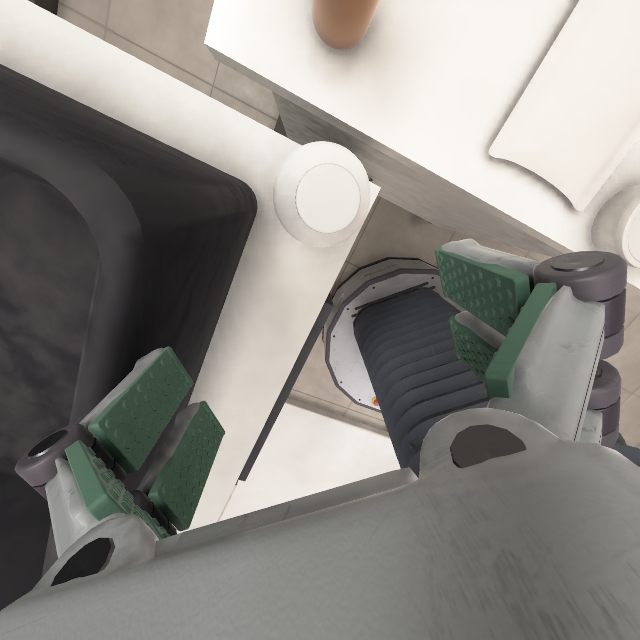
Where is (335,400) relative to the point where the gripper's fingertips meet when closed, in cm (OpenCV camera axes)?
(7.8, 38.5, 134.7)

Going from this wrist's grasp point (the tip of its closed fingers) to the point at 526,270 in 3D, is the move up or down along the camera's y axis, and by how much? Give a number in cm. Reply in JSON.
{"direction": "up", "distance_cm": 2.6}

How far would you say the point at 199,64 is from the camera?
3.078 ft

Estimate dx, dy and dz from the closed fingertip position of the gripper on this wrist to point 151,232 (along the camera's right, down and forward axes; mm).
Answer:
(-55, -42, -30)

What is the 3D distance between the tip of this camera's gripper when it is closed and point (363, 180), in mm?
120

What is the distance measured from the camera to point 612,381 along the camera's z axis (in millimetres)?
71

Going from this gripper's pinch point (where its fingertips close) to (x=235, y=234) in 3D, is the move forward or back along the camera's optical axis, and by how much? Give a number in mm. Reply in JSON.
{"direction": "forward", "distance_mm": 114}

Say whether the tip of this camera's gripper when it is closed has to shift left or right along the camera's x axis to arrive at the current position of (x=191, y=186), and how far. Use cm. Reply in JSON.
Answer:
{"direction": "left", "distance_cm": 6.1}

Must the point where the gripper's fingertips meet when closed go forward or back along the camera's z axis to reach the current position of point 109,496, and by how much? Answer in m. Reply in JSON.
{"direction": "back", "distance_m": 0.073}

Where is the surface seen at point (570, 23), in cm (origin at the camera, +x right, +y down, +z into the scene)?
(21.8, -25.8, 25.9)

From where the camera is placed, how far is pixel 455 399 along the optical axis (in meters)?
0.520

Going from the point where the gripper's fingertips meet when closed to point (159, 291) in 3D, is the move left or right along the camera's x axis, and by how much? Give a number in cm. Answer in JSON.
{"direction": "left", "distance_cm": 6.5}

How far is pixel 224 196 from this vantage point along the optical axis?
19.3 centimetres

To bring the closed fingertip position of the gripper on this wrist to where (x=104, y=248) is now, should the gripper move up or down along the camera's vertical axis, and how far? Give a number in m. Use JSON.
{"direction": "up", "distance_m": 0.035}

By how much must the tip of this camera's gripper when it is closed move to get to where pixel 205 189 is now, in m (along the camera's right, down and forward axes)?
(-0.062, -0.085, 0.034)

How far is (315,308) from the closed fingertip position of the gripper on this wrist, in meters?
0.242

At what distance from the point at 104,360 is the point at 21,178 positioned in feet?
1.050

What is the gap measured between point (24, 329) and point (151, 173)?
0.375 m

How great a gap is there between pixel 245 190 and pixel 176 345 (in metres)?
0.157

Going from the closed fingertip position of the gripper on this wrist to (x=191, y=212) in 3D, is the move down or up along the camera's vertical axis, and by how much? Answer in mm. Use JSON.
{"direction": "up", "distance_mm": 61}
